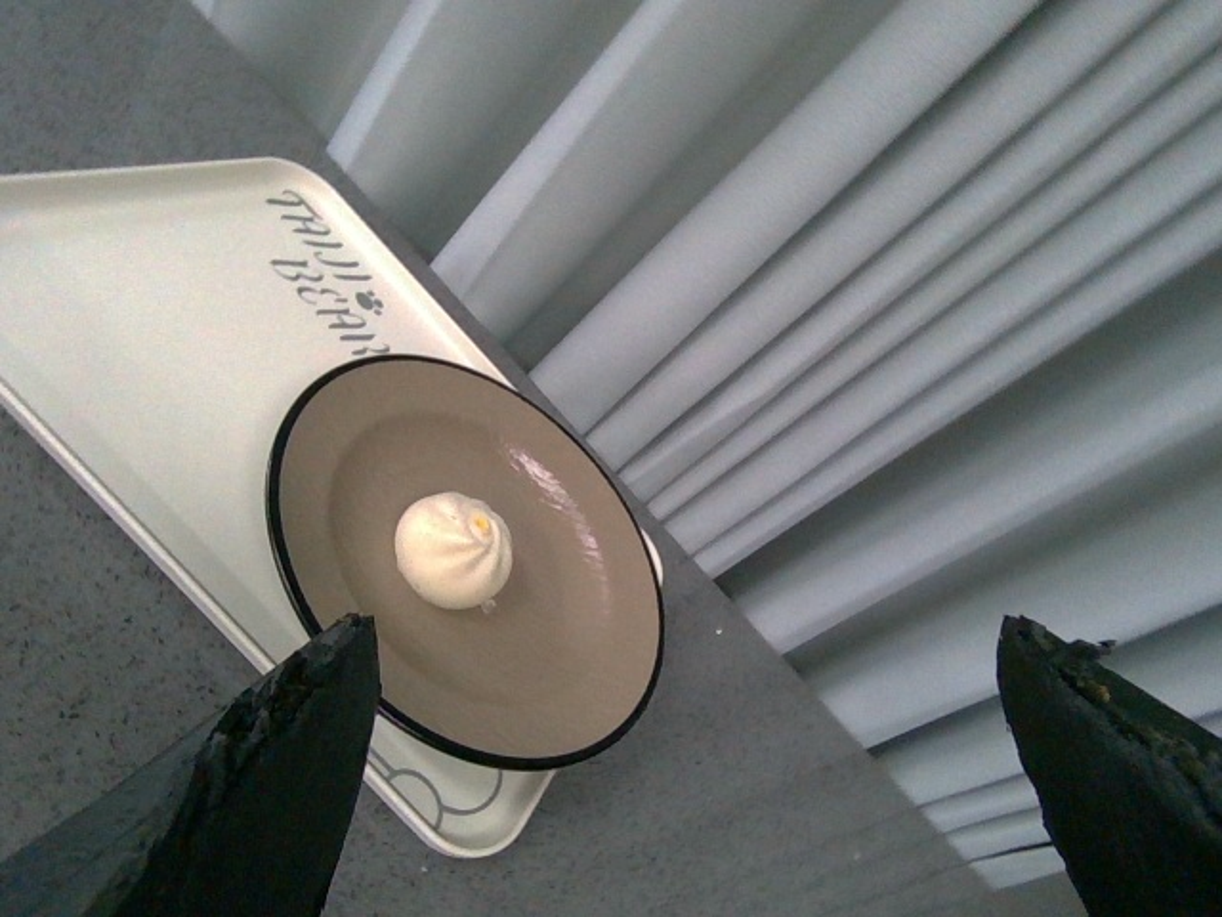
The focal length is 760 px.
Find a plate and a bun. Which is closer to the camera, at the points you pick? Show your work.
Plate: at (554, 640), depth ≈ 37.2 cm
Bun: at (457, 553), depth ≈ 32.7 cm
Comparison: 32.7 < 37.2
Answer: bun
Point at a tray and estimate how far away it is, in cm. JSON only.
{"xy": [153, 306], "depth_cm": 36.6}
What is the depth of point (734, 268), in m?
0.438
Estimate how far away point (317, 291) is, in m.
0.452
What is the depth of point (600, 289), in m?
0.515
